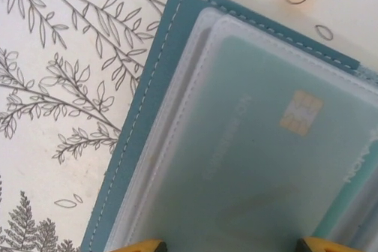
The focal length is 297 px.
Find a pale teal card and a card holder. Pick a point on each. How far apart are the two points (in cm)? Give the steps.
Pale teal card: pixel (304, 110), depth ≈ 8.3 cm
Card holder: pixel (150, 110), depth ≈ 9.7 cm
Gap in the image plane ≈ 4.7 cm
Depth gap = 9.7 - 8.3 = 1.4 cm
Total distance = √(gap in the image plane² + depth gap²) = √(4.7² + 1.4²) = 4.9 cm
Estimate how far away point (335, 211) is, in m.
0.09
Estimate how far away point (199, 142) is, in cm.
9.0
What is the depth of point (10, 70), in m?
0.10
